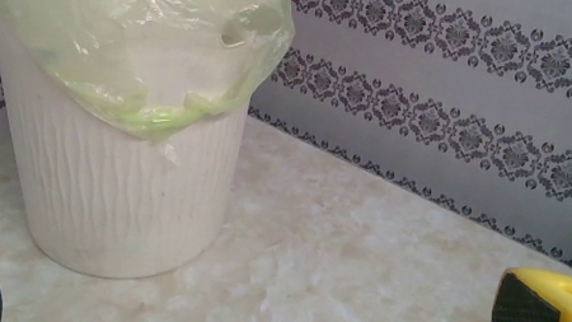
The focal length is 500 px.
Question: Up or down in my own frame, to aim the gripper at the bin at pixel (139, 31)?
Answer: It's down.

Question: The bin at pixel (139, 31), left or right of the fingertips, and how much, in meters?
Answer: Approximately 0.073 m left.

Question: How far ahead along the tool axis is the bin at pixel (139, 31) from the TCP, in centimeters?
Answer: About 26.2 cm along the axis.

